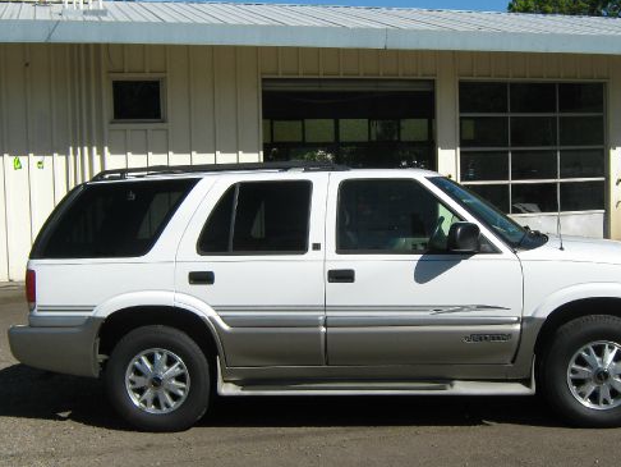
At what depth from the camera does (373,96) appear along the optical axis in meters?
14.3

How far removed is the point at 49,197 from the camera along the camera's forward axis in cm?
1288

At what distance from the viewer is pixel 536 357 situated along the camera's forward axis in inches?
222

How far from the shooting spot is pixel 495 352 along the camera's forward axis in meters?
5.53

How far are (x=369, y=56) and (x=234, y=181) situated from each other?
28.6 feet

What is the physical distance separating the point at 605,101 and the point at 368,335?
38.3 feet

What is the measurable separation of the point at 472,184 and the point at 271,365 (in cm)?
973

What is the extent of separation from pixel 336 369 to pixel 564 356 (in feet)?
4.94

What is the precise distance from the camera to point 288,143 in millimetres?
14149

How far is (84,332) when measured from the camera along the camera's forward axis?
18.8 feet

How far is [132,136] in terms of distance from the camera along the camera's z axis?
43.1 ft

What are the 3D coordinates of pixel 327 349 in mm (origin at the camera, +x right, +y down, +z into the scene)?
(115, 774, 5591)

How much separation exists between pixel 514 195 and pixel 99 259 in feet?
35.1

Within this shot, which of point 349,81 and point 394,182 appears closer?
point 394,182

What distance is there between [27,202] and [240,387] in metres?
8.19

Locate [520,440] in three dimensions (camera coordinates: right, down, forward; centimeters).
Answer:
(136, 134, 541)

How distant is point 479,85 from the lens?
14812mm

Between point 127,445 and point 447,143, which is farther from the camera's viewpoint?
point 447,143

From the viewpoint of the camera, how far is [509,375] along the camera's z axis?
5.58 metres

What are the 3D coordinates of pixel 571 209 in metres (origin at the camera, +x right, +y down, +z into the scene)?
(4.86, -0.45, 15.48)

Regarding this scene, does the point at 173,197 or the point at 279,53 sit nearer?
the point at 173,197
